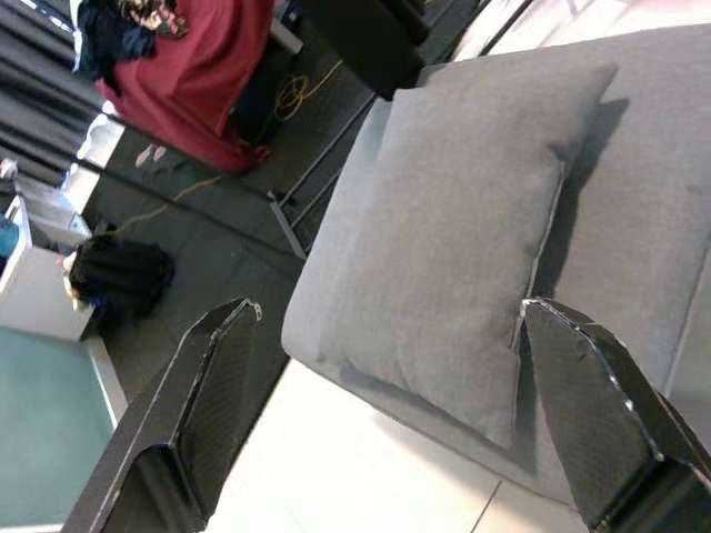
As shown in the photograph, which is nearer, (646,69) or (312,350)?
(646,69)

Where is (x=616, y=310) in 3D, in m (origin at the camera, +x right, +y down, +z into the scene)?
(0.267, 0.049, 0.482)

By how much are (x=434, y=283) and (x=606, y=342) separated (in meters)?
0.42

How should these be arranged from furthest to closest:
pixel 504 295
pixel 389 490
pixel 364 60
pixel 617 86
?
pixel 389 490
pixel 364 60
pixel 617 86
pixel 504 295

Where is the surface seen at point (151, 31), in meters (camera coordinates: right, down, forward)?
(-0.666, -0.740, 1.470)

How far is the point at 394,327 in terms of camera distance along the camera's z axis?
52.8cm

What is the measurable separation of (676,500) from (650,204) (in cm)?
51.4

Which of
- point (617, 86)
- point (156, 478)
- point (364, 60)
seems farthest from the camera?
point (364, 60)

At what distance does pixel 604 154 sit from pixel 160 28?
56.06 inches

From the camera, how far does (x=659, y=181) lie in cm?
49.8

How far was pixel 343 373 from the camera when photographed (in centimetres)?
69.4

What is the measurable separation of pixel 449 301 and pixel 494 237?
83 mm

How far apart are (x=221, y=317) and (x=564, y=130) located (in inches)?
19.61

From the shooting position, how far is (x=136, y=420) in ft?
0.23

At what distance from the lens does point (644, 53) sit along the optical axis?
0.56 meters

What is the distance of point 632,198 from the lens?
50.7cm

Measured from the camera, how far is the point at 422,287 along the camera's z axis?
0.52m

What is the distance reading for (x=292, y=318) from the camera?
2.717 ft

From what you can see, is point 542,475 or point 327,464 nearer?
point 542,475

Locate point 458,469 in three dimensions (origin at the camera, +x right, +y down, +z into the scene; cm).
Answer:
(19.2, 40.5, 90.8)

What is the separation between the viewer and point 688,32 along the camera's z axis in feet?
1.79

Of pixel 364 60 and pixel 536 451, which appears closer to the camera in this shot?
pixel 536 451

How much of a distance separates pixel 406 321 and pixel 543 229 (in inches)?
6.95
